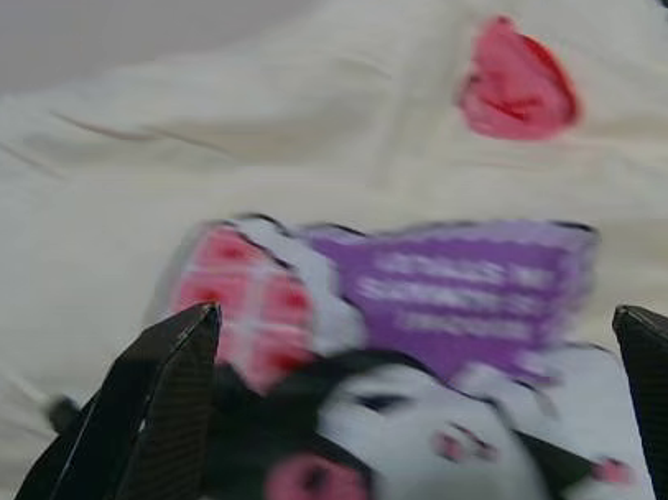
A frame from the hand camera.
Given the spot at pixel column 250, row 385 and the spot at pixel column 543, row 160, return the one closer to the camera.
the spot at pixel column 250, row 385

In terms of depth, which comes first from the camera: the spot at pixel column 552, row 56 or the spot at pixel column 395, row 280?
the spot at pixel column 395, row 280

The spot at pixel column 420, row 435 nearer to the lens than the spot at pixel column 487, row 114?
yes

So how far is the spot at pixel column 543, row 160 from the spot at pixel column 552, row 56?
about 6.8 centimeters

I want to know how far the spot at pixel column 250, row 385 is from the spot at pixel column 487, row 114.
about 18.9 centimeters

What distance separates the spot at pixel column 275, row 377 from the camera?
about 28.7 centimeters

